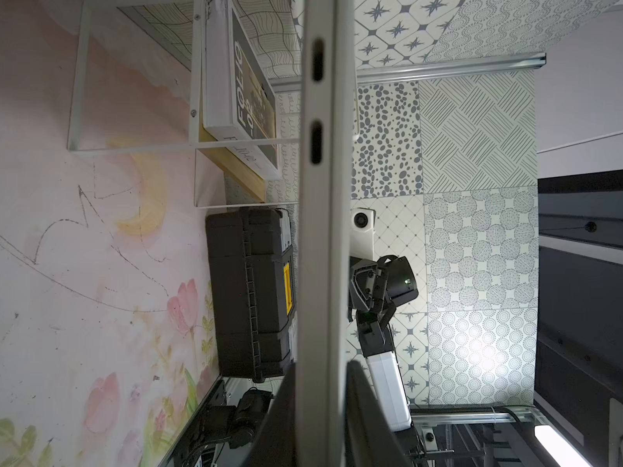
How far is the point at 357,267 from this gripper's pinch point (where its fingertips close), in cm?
27.0

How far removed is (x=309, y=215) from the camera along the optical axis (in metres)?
0.060

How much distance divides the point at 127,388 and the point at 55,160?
1.018 ft

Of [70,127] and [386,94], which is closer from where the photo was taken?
[70,127]

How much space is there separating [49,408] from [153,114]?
1.414 feet

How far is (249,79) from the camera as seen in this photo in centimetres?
41.2

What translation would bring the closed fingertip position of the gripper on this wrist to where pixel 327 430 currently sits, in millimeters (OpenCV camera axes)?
(-1, -5, -34)

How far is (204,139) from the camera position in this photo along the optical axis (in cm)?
33.8

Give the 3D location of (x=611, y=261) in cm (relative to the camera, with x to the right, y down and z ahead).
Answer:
(188.2, 16.3, 154.8)

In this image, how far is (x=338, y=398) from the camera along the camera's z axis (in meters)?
0.063

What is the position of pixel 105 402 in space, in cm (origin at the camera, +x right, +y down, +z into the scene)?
(-27.6, 21.4, 37.2)

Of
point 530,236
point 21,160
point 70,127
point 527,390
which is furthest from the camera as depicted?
point 527,390

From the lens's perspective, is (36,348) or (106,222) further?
(106,222)

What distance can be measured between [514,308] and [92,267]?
1.046m

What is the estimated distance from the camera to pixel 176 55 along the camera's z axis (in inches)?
22.67

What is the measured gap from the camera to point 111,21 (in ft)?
1.348

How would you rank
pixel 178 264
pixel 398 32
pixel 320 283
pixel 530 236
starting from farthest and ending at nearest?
pixel 530 236 → pixel 398 32 → pixel 178 264 → pixel 320 283

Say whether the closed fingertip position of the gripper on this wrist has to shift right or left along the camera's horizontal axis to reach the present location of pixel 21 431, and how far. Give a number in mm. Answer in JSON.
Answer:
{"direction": "left", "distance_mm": 293}

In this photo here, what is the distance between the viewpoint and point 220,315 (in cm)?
67.4

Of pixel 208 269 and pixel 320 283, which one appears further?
pixel 208 269

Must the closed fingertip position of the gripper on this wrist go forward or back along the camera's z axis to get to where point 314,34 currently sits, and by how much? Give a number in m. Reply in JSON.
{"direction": "back", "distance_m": 0.039}

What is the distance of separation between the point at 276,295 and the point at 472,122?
73.9cm

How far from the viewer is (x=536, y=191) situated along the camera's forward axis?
29.76 inches

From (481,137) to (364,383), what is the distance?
2.956 feet

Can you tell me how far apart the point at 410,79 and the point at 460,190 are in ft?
1.148

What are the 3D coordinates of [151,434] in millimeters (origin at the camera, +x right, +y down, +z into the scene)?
(-261, 309, 450)

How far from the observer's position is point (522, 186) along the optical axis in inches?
29.87
